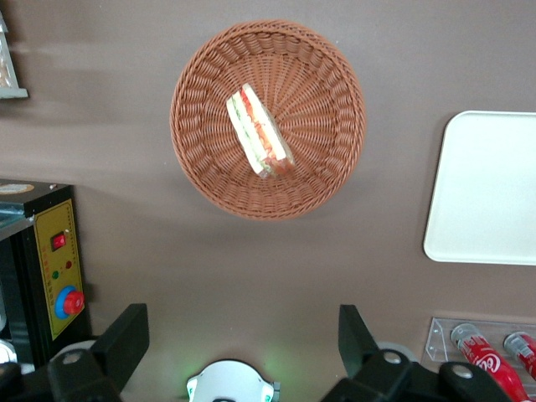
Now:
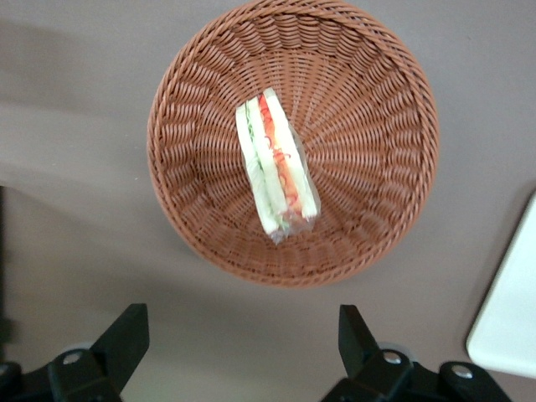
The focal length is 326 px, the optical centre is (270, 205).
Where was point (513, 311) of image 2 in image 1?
[452, 216]
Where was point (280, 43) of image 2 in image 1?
[248, 52]
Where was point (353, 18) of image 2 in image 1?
[291, 28]
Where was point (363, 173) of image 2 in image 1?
[321, 131]
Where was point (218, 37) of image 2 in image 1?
[206, 56]
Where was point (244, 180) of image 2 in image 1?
[240, 150]
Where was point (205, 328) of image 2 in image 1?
[231, 267]
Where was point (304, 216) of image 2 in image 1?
[278, 159]
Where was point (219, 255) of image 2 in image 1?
[231, 203]
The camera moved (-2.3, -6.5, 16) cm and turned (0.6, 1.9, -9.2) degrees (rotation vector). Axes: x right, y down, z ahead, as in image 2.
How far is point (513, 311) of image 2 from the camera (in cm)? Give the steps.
Match in image 1: (452, 216)
Lens distortion: small
Corrected for the turn = (452, 216) rotated by (-0.6, -1.9, 9.2) degrees = (434, 247)
Shift in x = 434 − 513 = -79 px
Pixels from centre = 434 − 270 = 164 px
Depth = (focal length × move right − pixels from centre × move ahead) ÷ shift = (326 × (-2.3) − 164 × 16) ÷ (-79) = (-749.8 − 2624) ÷ (-79) = -3373.8 ÷ (-79) = 42.7 cm
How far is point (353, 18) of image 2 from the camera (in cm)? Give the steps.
Match in image 1: (291, 28)
Lens distortion: small
Corrected for the turn = (291, 28) rotated by (-0.6, -1.9, 9.2) degrees = (308, 38)
Shift in x = 308 − 353 = -45 px
Pixels from centre = 308 − 270 = 38 px
Depth = (focal length × move right − pixels from centre × move ahead) ÷ shift = (326 × (-2.3) − 38 × 16) ÷ (-45) = (-749.8 − 608) ÷ (-45) = -1357.8 ÷ (-45) = 30.2 cm
